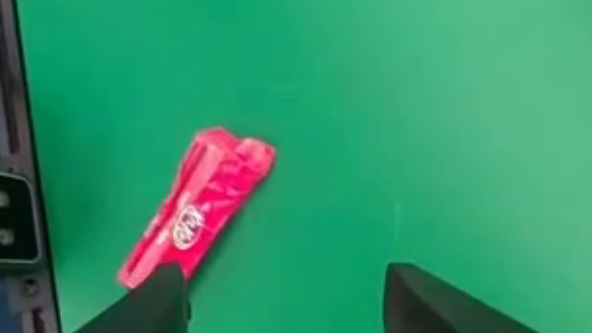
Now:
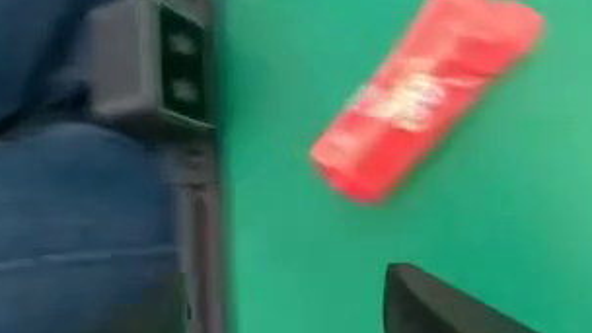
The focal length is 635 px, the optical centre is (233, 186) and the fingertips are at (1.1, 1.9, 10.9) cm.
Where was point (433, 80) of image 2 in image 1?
[198, 206]
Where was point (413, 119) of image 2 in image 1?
[185, 240]
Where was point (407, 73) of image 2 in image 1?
[179, 204]
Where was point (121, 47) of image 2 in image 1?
out of view
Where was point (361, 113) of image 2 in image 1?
[151, 240]
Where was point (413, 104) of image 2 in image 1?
[186, 228]
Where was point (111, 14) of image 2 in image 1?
out of view
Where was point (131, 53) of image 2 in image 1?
out of view
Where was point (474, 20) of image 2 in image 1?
[226, 155]
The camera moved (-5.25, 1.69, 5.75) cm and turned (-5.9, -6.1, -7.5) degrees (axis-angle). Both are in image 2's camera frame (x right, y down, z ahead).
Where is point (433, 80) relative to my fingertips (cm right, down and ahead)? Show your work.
In image 1: (198, 206)
Lens distortion: small
Corrected for the turn = (198, 206) rotated by (5.9, 6.1, 7.5) degrees = (268, 140)
Disparity in x = 268 - 433 = -165 px
Pixels from centre = 268 - 233 = 35 px
Depth = (focal length · move right - pixels from centre · move ahead) / disparity = (635 · (-5.25) - 35 · 5.75) / (-165) = (-3333.75 - 201.25) / (-165) = -3535 / (-165) = 21.4 cm
Right of the camera = (x - centre x) · depth / focal length = (433 - 233) · 21.4 / 635 = 6.7 cm
Down from the camera = (y - centre y) · depth / focal length = (80 - 186) · 21.4 / 635 = -3.6 cm
From the fingertips = (right, down, depth) - fingertips = (6.7, -3.6, 21.4) - (1.1, 1.9, 10.9) = (5.6, -5.5, 10.5) cm
Between the fingers? no
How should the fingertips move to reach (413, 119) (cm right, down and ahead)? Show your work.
In image 1: (185, 240)
Lens distortion: small
Corrected for the turn = (185, 240) rotated by (5.9, 6.1, 7.5) degrees = (250, 172)
Disparity in x = 250 - 413 = -163 px
Pixels from centre = 250 - 233 = 17 px
Depth = (focal length · move right - pixels from centre · move ahead) / disparity = (635 · (-5.25) - 17 · 5.75) / (-163) = (-3333.75 - 97.75) / (-163) = -3431.5 / (-163) = 21.1 cm
Right of the camera = (x - centre x) · depth / focal length = (413 - 233) · 21.1 / 635 = 6.0 cm
Down from the camera = (y - centre y) · depth / focal length = (119 - 186) · 21.1 / 635 = -2.2 cm
From the fingertips = (right, down, depth) - fingertips = (6.0, -2.2, 21.1) - (1.1, 1.9, 10.9) = (4.9, -4.1, 10.2) cm
Between the fingers? no
